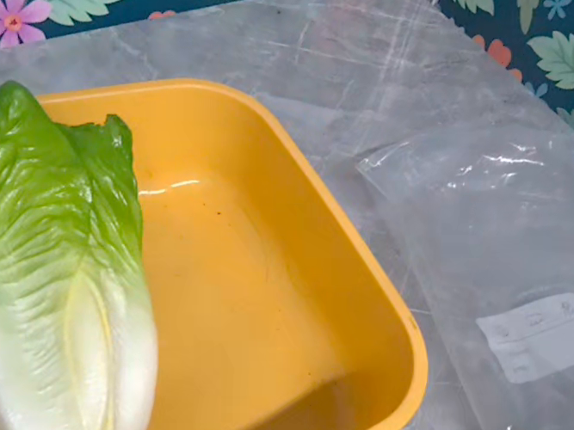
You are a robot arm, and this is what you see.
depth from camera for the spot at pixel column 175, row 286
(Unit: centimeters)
36.4 cm
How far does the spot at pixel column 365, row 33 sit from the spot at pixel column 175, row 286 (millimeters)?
364 mm
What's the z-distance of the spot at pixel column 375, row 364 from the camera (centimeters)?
31.3 cm
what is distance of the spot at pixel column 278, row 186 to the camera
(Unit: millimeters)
380 mm
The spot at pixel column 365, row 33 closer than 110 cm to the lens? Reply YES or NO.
YES
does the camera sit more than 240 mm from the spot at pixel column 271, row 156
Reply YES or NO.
YES
